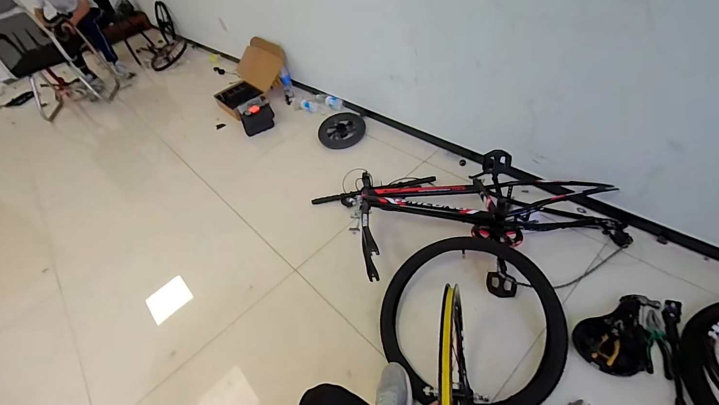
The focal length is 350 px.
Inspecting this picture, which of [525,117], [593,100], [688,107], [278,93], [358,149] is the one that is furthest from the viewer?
[278,93]

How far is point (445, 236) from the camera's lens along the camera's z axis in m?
1.313

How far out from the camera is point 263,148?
79.93 inches

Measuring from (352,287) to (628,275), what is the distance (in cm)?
89.3

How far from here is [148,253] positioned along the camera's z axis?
158.8 centimetres

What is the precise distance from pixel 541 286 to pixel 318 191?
3.277 ft

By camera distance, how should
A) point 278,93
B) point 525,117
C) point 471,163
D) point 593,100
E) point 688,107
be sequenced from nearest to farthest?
point 688,107
point 593,100
point 525,117
point 471,163
point 278,93

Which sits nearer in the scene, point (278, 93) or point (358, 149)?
point (358, 149)

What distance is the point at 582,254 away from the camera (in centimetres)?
118.1

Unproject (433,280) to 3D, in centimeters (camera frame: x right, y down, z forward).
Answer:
(25.0, 26.6, 119.4)

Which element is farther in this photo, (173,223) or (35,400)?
(173,223)

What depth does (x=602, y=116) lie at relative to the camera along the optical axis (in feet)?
3.871

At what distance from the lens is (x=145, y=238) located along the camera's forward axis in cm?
167.4

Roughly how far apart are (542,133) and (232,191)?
1.479 metres

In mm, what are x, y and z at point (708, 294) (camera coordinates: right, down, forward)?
(1011, 267, 1029)

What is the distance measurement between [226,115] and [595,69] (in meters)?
1.982

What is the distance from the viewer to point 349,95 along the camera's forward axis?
6.856 ft

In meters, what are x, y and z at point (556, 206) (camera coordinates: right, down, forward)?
(0.765, 0.014, 1.373)

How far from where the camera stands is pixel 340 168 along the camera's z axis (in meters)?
1.692

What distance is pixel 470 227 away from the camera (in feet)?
4.148

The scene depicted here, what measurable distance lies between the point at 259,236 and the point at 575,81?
1.359 metres

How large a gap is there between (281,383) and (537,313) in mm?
838

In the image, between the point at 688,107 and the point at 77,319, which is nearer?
the point at 688,107
